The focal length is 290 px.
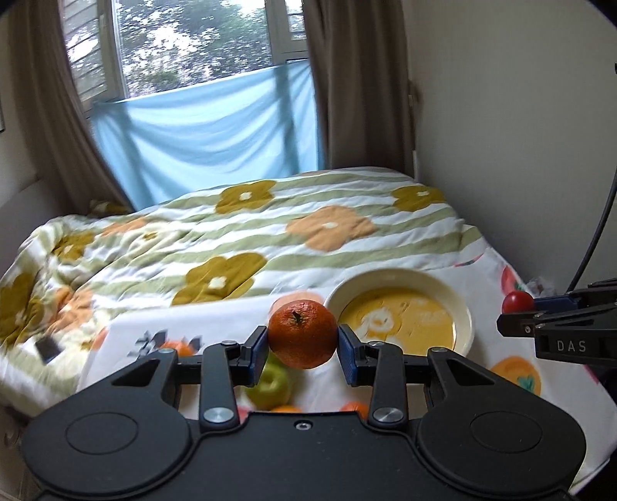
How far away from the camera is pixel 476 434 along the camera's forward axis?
48 millimetres

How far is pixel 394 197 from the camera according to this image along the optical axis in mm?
1092

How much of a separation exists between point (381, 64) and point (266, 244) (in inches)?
43.96

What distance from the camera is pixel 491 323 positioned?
0.348 m

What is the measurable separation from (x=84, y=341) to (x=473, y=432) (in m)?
0.941

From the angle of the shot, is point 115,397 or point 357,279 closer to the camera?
point 115,397

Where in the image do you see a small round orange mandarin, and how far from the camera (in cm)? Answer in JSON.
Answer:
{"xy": [302, 333], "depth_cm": 13.7}

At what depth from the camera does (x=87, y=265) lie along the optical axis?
91.6 centimetres

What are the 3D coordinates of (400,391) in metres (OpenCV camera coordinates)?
(0.027, 0.035, 0.072)

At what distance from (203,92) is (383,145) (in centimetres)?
104.2

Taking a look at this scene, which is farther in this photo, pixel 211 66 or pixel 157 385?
pixel 211 66

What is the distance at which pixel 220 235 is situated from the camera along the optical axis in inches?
39.76

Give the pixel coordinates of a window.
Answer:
(185, 42)

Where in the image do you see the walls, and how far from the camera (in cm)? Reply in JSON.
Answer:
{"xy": [508, 116], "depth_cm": 67.9}

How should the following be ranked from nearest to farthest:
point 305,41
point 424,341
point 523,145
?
point 424,341
point 523,145
point 305,41

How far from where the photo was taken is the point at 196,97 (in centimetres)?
129.8

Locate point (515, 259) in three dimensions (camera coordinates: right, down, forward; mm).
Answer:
(769, -28, 838)

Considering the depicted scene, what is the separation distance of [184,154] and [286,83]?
702mm

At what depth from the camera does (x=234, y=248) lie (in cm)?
91.4

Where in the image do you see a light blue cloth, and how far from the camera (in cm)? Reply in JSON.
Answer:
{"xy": [208, 126], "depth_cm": 140.8}

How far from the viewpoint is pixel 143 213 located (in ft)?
3.994
